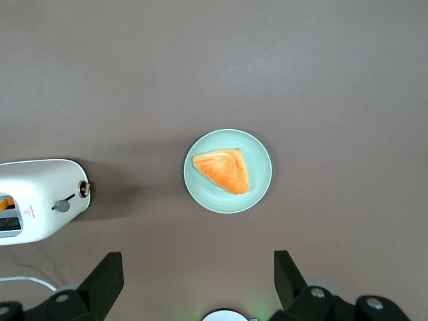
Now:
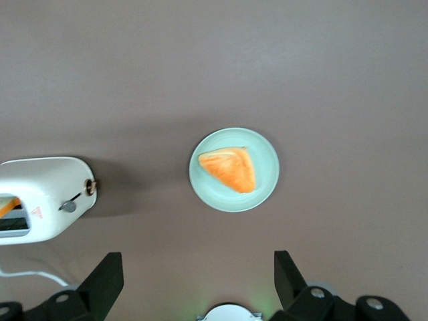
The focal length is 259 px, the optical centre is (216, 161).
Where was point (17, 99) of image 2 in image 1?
[13, 102]
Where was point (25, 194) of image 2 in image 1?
[18, 194]
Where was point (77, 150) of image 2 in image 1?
[72, 153]
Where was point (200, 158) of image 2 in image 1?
[195, 159]
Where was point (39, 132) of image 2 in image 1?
[34, 134]
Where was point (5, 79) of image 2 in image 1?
[2, 82]
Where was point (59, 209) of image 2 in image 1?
[52, 209]
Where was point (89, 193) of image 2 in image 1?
[83, 195]
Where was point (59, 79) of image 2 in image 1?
[56, 83]
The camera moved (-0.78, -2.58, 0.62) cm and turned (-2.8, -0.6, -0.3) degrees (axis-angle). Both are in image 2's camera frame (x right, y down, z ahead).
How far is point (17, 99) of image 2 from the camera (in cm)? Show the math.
In image 1: (13, 102)
Lens distortion: small
Without the rotation = (13, 102) rotated by (2.8, 0.6, 0.3) degrees = (15, 88)
Disparity in y = 88 − 99 = -11 px
Pixels from centre = 88 − 161 = -73 px
Depth = (focal length × move down − pixels from centre × move ahead) / disparity = (259 × (-2.58) − (-73) × 0.62) / (-11) = (-668.22 − (-45.26)) / (-11) = -622.96 / (-11) = 56.6 cm
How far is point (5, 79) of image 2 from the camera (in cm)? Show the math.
In image 1: (2, 82)
Lens distortion: small
Without the rotation = (2, 82) rotated by (2.8, 0.6, 0.3) degrees = (4, 68)
Disparity in y = 68 − 79 = -11 px
Pixels from centre = 68 − 161 = -93 px
Depth = (focal length × move down − pixels from centre × move ahead) / disparity = (259 × (-2.58) − (-93) × 0.62) / (-11) = (-668.22 − (-57.66)) / (-11) = -610.56 / (-11) = 55.5 cm
